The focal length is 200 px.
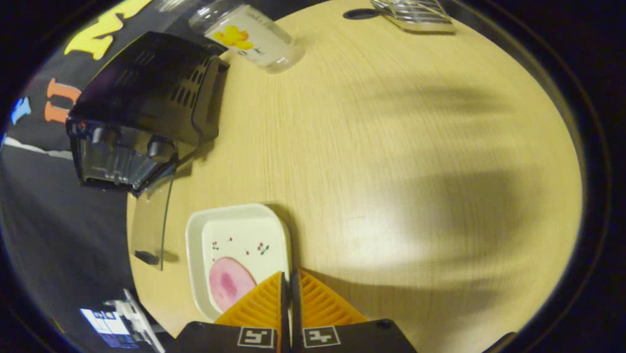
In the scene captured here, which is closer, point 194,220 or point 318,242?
point 318,242

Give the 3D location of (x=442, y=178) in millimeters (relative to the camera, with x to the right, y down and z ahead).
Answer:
(81, -1, 103)

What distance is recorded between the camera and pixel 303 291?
9.9 centimetres

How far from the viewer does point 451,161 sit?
102mm

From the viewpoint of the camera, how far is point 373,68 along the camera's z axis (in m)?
0.144

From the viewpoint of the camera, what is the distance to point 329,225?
13.0 centimetres

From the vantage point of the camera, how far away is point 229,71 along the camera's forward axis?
268 mm

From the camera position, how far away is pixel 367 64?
5.84 inches

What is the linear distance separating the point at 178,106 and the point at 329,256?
0.235 metres

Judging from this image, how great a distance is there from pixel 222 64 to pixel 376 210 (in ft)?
1.119

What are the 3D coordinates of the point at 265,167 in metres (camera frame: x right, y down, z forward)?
(-0.042, -0.009, 0.173)

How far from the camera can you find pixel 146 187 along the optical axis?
0.285 metres

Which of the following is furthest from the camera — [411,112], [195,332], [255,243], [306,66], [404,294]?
[306,66]

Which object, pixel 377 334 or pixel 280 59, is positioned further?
pixel 280 59

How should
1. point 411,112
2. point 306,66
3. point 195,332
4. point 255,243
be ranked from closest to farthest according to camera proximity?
point 195,332, point 411,112, point 255,243, point 306,66

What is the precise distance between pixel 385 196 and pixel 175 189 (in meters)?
0.300

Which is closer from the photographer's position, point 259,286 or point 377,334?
point 377,334

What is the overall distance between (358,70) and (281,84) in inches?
3.40

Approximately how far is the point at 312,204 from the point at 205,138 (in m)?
0.164

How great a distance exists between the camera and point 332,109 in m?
0.153

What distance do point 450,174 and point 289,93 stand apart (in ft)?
0.534

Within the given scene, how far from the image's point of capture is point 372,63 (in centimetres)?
14.6

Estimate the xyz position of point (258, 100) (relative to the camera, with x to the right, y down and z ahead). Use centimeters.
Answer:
(-5.9, -10.1, 20.4)
